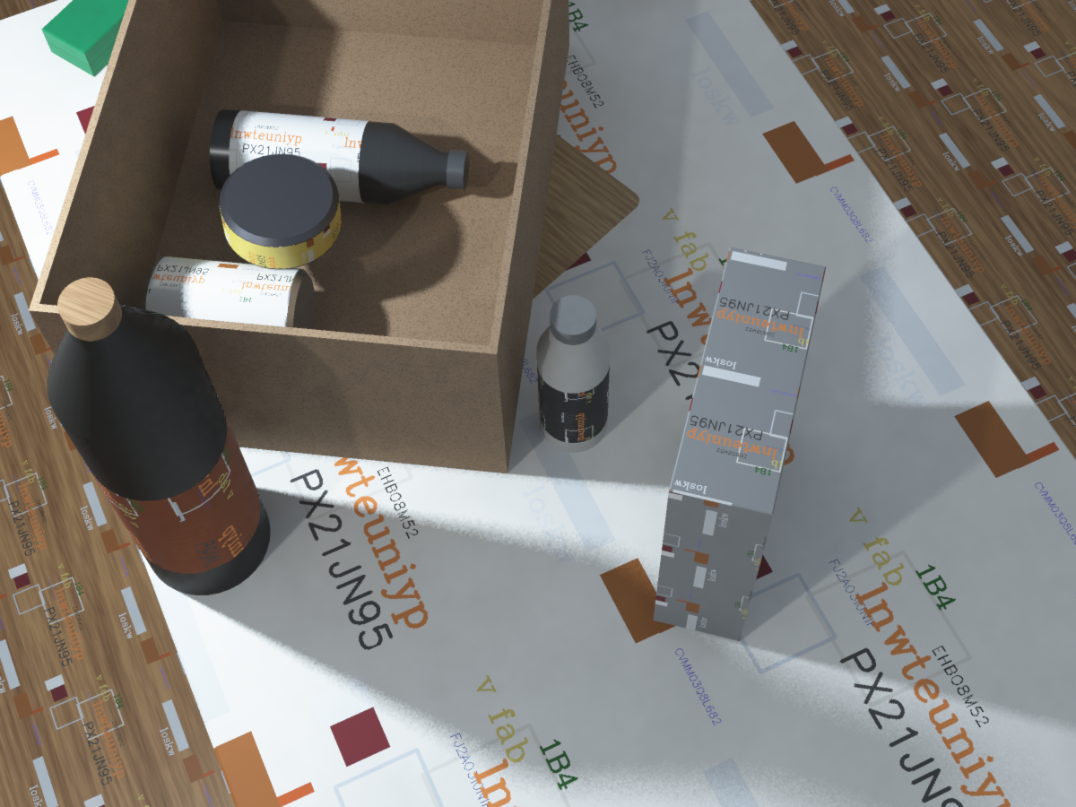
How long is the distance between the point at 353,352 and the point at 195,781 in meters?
1.042

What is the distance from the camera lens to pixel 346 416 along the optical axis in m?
1.070

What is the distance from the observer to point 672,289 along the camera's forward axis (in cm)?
119.1

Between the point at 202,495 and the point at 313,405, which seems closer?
the point at 202,495

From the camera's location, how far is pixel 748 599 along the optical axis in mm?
988

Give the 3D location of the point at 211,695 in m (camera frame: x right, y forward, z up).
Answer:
(-0.219, 1.046, -0.195)

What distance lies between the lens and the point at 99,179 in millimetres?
1079

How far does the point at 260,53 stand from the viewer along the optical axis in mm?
1307

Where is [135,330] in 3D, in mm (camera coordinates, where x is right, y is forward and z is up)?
(-220, 855, 40)

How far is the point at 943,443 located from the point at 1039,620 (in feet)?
0.469

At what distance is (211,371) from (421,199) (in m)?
0.271

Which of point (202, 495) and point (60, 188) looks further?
point (60, 188)

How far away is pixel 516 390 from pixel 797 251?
25.4cm

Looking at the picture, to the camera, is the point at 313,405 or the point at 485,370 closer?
the point at 485,370

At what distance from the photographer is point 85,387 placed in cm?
85.7

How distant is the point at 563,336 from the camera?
3.296ft

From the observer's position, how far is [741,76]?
128.7cm
